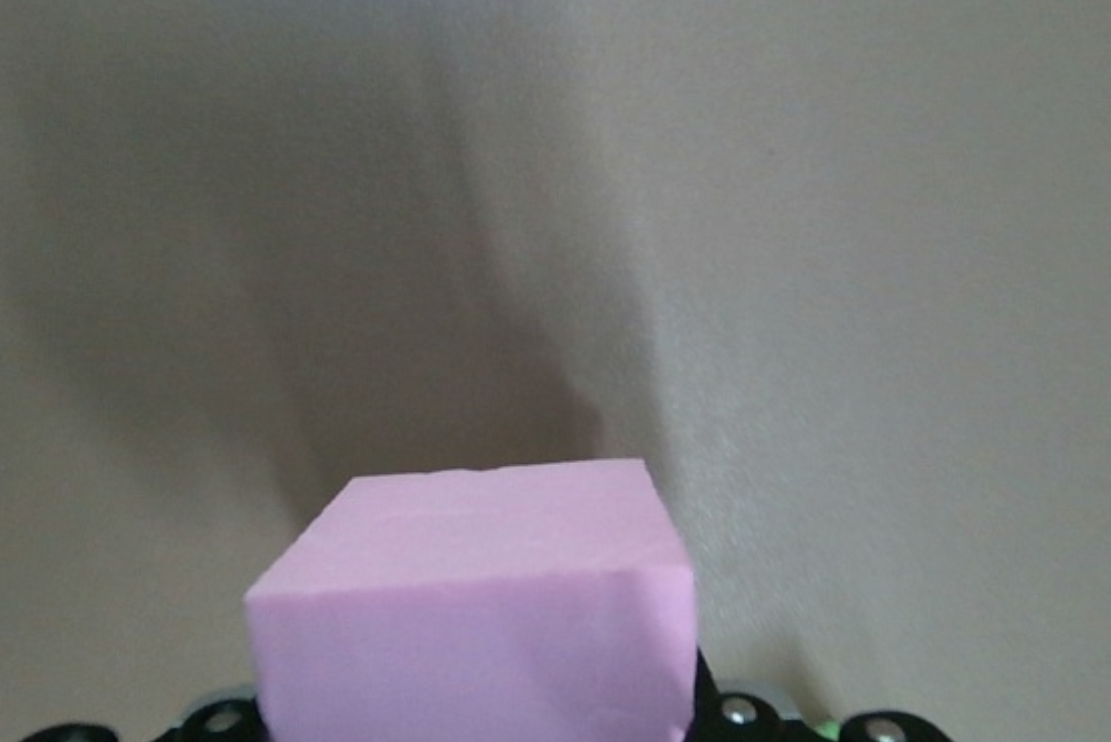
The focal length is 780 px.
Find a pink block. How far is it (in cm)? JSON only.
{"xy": [475, 636], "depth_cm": 10.3}
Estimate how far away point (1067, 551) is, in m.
0.205
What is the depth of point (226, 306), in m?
0.188
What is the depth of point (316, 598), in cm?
10.2
